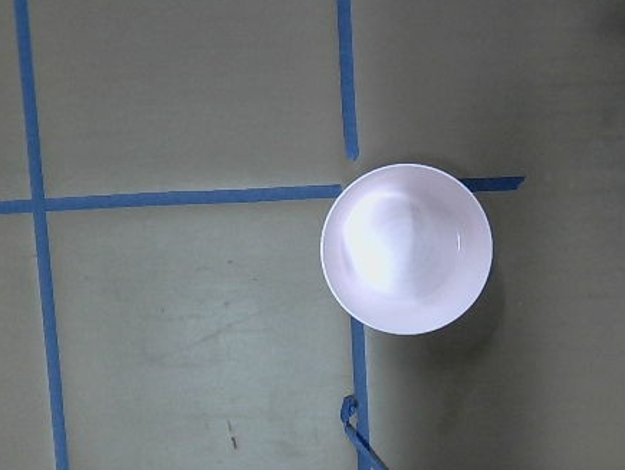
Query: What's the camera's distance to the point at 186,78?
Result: 505 millimeters.
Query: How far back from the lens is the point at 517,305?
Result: 496 millimeters.
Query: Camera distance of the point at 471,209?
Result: 453 millimeters.
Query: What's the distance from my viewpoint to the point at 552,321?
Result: 494 millimeters.
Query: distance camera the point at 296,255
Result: 509 millimeters.
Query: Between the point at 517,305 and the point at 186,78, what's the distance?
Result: 302 millimeters.
